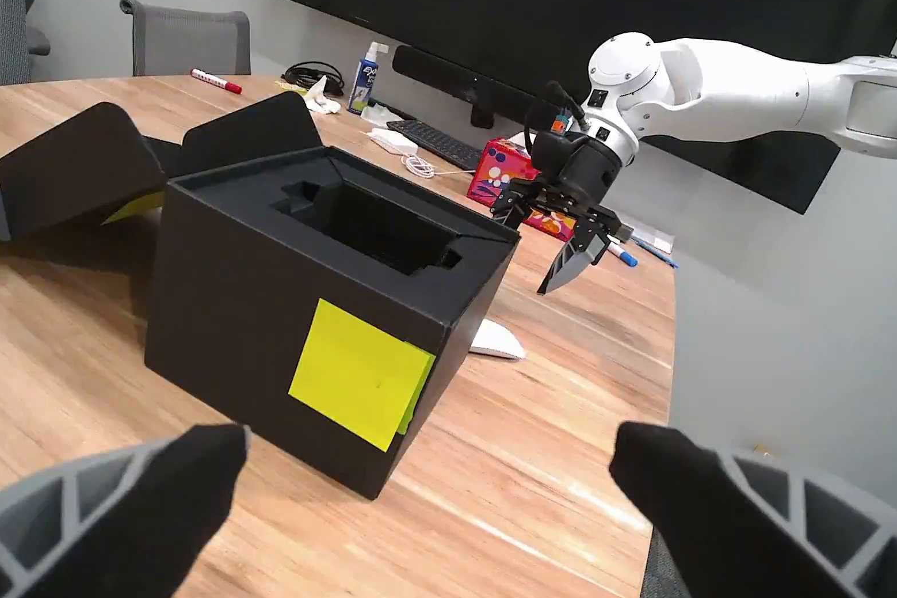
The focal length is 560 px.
Operator: i want the box seen at (320, 297) where the yellow sticky note seen at (361, 376) is. how far left/right, up/down and forward/back in camera terms? Answer in centimeters.
Robot: 2.4 cm right, 5.0 cm down, 0.9 cm forward
Operator: Is the yellow sticky note more than 3 cm in width? Write 1 for yes and 0 for no.
Robot: 1
